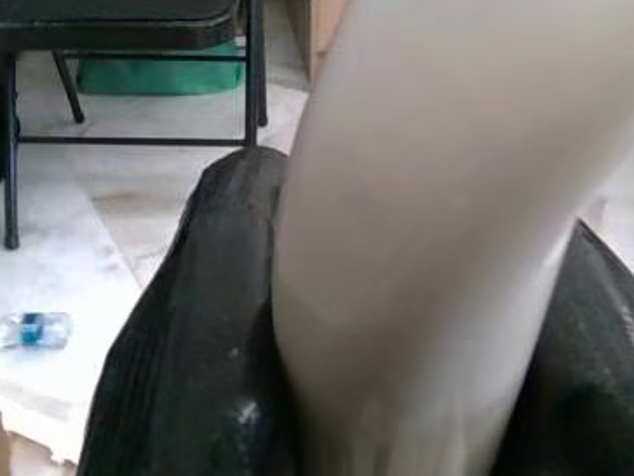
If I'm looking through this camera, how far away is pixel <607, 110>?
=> About 6.6 cm.
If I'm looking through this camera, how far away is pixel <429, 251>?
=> About 7.3 cm.
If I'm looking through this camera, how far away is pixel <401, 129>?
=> About 7.1 cm.
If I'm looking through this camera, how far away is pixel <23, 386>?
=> About 96.4 cm.
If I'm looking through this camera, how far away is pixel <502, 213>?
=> About 7.0 cm.
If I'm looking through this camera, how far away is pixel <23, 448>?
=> About 89.0 cm.
